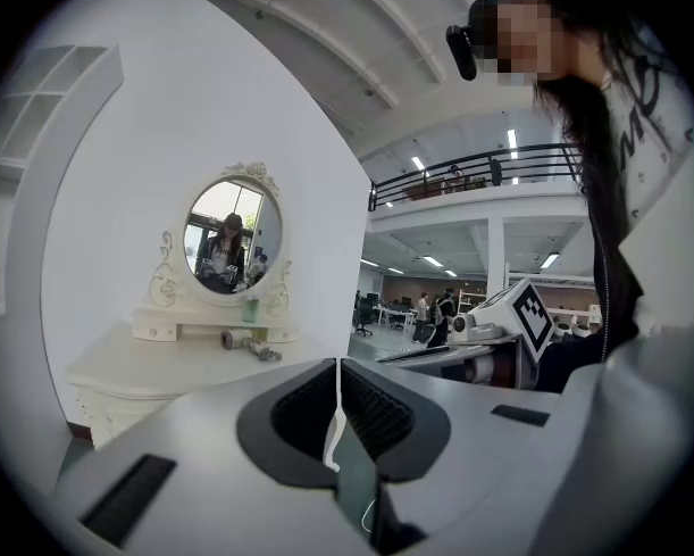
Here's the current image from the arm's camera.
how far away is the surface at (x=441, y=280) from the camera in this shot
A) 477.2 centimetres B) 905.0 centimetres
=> A)
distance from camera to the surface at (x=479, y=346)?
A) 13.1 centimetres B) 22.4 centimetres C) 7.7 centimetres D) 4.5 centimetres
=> A)
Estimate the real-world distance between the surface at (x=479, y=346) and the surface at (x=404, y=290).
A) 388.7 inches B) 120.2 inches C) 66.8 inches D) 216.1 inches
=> D)
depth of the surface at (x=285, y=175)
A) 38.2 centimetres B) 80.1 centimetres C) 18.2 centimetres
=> B)
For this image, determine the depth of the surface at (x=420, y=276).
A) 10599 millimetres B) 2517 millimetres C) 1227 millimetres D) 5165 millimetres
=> D)
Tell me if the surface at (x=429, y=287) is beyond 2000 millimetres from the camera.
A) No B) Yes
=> B)
